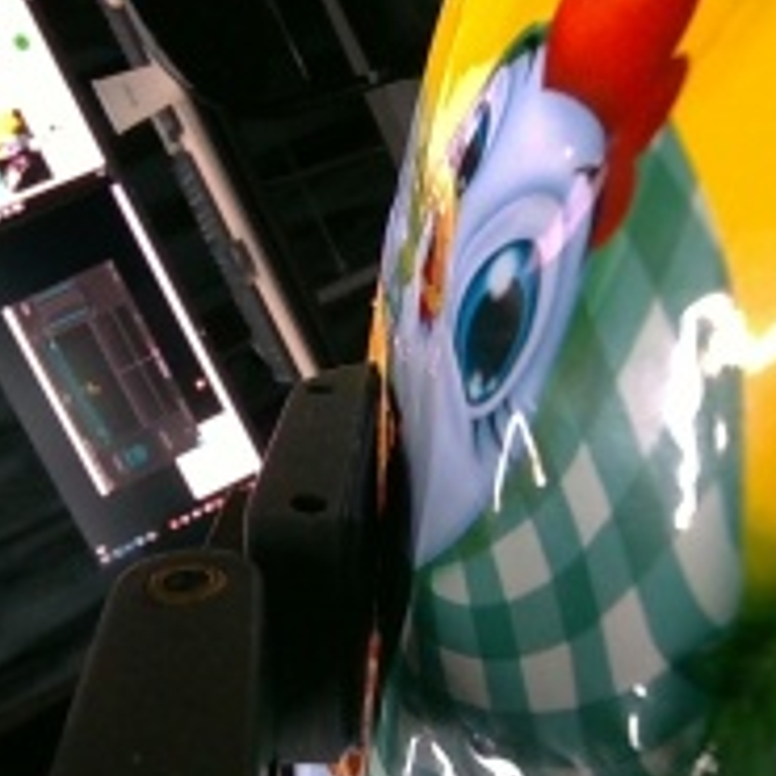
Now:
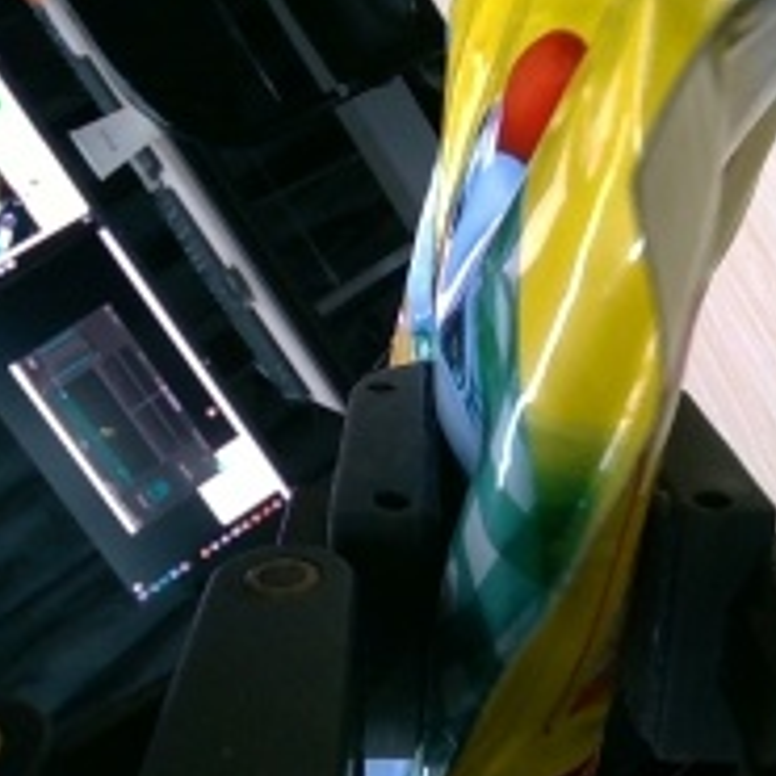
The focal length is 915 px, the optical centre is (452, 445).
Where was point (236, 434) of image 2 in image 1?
[222, 409]
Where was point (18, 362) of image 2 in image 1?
[12, 307]
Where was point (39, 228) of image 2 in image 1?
[52, 175]
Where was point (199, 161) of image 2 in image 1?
[217, 129]
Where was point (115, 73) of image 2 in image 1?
[145, 28]
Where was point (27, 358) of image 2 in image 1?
[21, 304]
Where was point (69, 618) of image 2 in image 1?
[30, 571]
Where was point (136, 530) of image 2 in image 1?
[107, 492]
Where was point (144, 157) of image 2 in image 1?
[166, 117]
